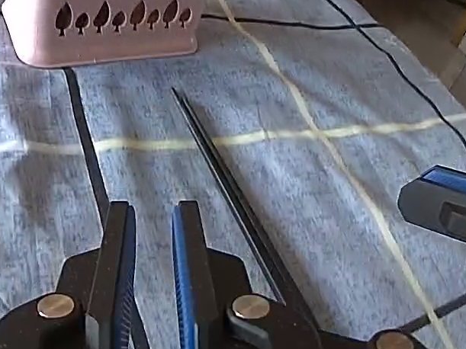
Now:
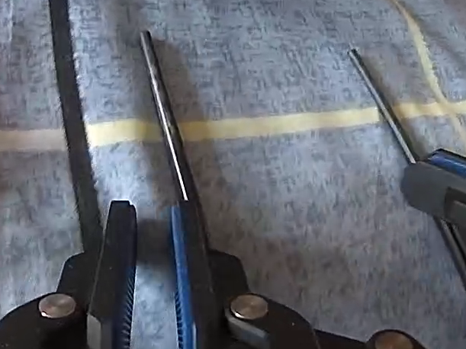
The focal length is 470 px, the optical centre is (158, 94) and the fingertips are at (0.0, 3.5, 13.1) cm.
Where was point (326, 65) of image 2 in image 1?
[229, 114]
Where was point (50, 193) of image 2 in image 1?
[77, 172]
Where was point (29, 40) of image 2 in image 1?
[60, 106]
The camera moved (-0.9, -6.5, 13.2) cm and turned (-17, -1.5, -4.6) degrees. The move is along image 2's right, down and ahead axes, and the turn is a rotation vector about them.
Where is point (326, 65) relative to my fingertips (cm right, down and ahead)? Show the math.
In image 1: (229, 114)
Lens distortion: small
Without the rotation = (229, 114) rotated by (17, 1.5, 4.6) degrees = (248, -22)
Parallax in y = -22 - 65 = -87 px
Pixels from centre = -22 - 94 = -116 px
Depth = (focal length * move down - pixels from centre * move ahead) / parallax = (470 * (-6.5) - (-116) * 13.2) / (-87) = (-3055 - (-1531.2)) / (-87) = -1523.8 / (-87) = 17.5 cm
Right of the camera ~ 6.6 cm
Down from the camera ~ -1.1 cm
Offset = (right, down, depth) - fingertips = (6.6, -1.1, 17.5) - (0.0, 3.5, 13.1) = (6.6, -4.6, 4.4) cm
Between the fingers? no
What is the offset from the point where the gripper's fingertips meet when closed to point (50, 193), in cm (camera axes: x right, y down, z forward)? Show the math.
In image 1: (77, 172)
Lens distortion: small
Without the rotation = (77, 172) rotated by (17, 1.5, 4.6) degrees = (90, 25)
Parallax in y = 25 - 193 = -168 px
Pixels from centre = 25 - 94 = -69 px
Depth = (focal length * move down - pixels from centre * move ahead) / parallax = (470 * (-6.5) - (-69) * 13.2) / (-168) = (-3055 - (-910.8)) / (-168) = -2144.2 / (-168) = 12.8 cm
Right of the camera = (x - centre x) * depth / focal length = (50 - 158) * 12.8 / 470 = -2.9 cm
Down from the camera = (y - centre y) * depth / focal length = (193 - 94) * 12.8 / 470 = 2.7 cm
Offset = (right, down, depth) - fingertips = (-2.9, 2.7, 12.8) - (0.0, 3.5, 13.1) = (-2.9, -0.8, -0.3) cm
Between the fingers? maybe
